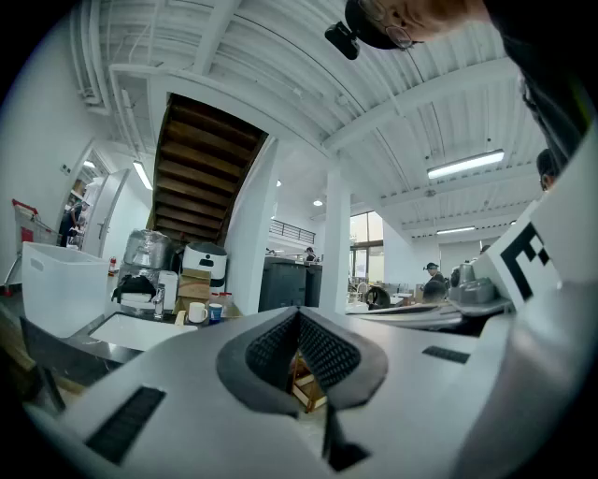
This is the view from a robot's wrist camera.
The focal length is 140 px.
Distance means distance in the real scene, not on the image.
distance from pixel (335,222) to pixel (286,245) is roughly 17.0 ft
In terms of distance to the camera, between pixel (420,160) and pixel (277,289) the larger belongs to pixel (420,160).
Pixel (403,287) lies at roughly 15.6 ft from the camera.
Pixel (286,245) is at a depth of 22.0 ft.
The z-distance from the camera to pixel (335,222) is 5.4 ft.
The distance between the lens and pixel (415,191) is 7.4 ft.
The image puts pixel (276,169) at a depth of 4.6 ft.
